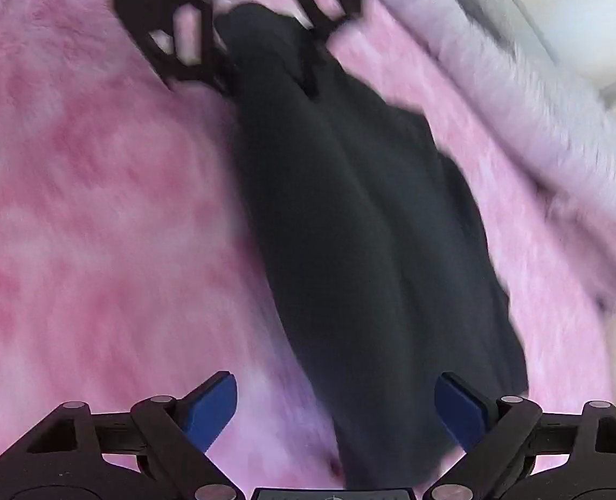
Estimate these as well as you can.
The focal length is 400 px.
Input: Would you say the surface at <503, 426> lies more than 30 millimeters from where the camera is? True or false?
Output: true
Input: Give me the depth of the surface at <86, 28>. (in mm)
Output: ~187 millimeters
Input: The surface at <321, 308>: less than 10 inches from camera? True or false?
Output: true
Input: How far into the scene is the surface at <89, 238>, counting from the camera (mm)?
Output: ~156 millimeters
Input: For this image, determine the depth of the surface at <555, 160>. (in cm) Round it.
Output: ~68 centimeters
